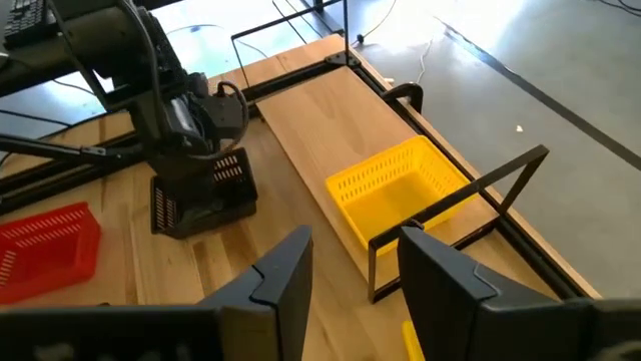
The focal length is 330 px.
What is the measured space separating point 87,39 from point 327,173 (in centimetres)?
32.6

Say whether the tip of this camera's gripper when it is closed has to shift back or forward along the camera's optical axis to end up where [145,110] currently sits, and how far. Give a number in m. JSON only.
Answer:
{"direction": "forward", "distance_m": 0.218}

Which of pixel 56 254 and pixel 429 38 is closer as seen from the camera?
pixel 56 254

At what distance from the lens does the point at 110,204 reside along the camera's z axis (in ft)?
1.845

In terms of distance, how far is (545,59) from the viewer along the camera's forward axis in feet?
6.787

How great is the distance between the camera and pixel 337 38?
80.3 cm

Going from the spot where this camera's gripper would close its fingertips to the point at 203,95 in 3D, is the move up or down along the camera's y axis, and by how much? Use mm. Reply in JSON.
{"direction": "up", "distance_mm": 115}

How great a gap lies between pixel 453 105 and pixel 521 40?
2.852 feet

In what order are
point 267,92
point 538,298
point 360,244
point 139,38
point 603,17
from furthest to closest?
point 603,17, point 267,92, point 360,244, point 139,38, point 538,298

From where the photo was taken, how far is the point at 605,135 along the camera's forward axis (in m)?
1.648

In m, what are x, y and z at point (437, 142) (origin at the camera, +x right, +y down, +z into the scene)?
(0.190, -0.066, 0.563)

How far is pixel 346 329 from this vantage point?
406 millimetres

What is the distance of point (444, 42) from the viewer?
230.3cm

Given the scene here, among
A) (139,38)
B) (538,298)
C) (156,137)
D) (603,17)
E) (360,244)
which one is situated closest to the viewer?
(538,298)

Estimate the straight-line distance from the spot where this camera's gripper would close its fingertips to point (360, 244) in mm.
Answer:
343

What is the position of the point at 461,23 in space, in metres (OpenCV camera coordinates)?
(1.008, -1.189, 2.438)

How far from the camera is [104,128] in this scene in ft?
2.253

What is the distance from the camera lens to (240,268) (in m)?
0.468

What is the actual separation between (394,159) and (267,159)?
0.242m

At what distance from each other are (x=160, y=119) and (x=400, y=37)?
2.402 metres

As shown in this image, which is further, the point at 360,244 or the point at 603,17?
the point at 603,17

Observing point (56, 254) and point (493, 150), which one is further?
point (493, 150)

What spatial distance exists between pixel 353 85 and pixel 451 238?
13.74 inches

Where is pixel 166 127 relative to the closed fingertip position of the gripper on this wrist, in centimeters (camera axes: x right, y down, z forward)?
(-17.6, -7.3, 22.2)

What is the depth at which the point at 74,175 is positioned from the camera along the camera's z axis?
0.594 metres

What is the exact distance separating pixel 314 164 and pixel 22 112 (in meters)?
0.743

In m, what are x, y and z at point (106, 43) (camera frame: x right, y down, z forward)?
(-0.198, -0.123, 0.287)
